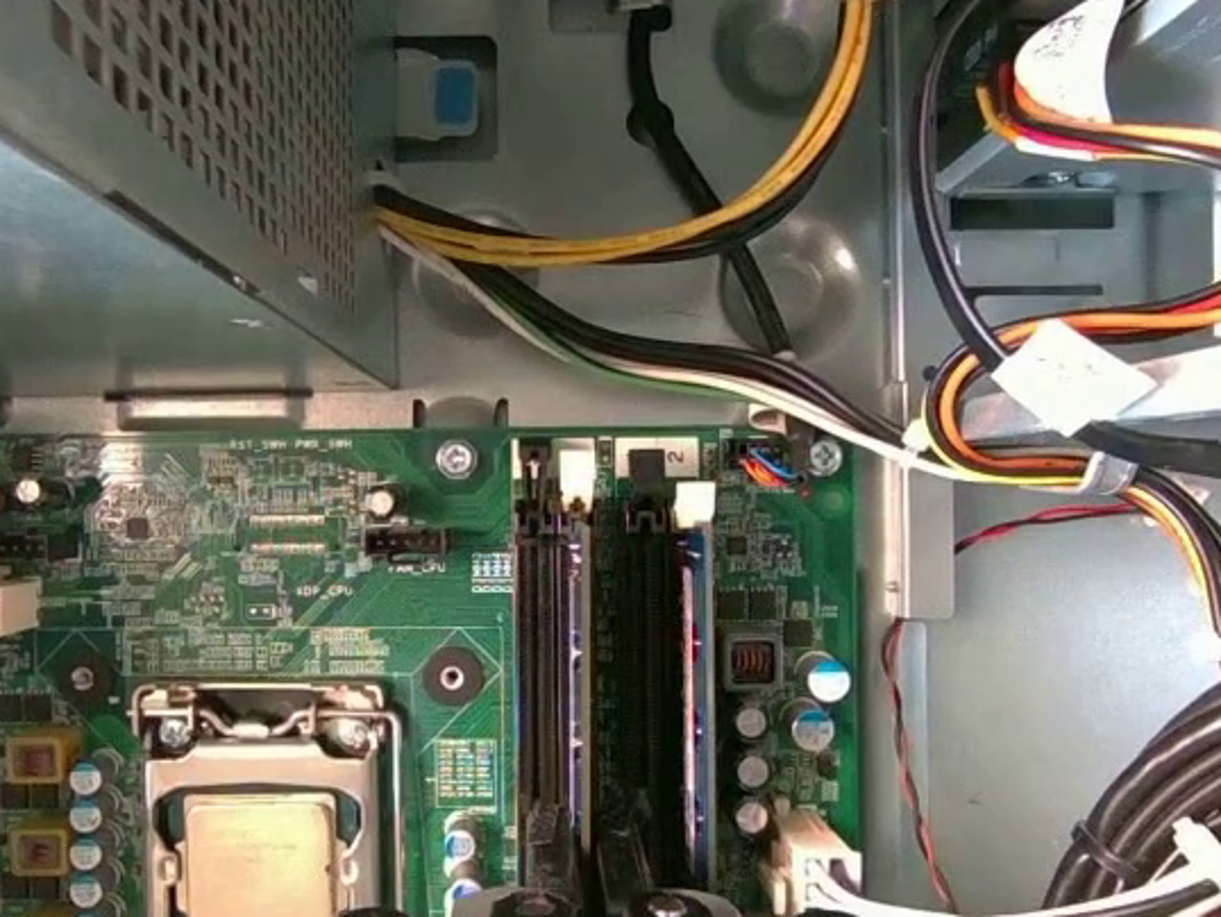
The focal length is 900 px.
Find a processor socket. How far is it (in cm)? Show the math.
Position in the image: (268, 847)
Opposite edges: (145, 842), (401, 825)
Apparent size = √((401 − 145)² + (842 − 825)²) = 257 px
Real size ≈ 5.0 cm
Distance = focal length × real size / apparent size = 900 × 5.0 / 257 = 17.5 cm
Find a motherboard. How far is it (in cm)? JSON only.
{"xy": [259, 552], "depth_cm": 18.0}
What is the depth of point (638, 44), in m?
0.186
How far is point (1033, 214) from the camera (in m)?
0.180
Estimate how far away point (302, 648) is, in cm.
17.9
